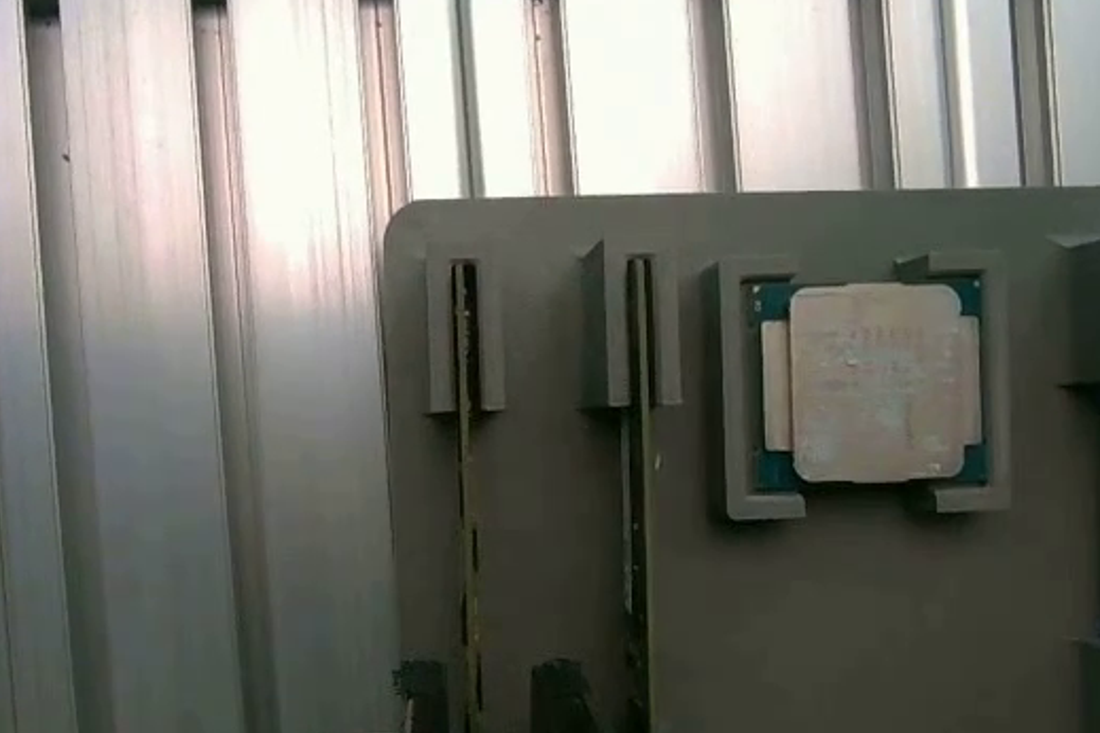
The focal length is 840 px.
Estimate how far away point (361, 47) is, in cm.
20.3
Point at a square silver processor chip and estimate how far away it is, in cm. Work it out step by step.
Location: (884, 356)
Edge pixels: (872, 284), (872, 481)
Size in the image = 481 - 284 = 197 px
Actual size ~ 4.3 cm
Distance = focal length * actual size / size in the image = 840 * 4.3 / 197 = 18.3 cm
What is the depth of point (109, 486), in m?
0.20
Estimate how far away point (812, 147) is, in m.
0.20
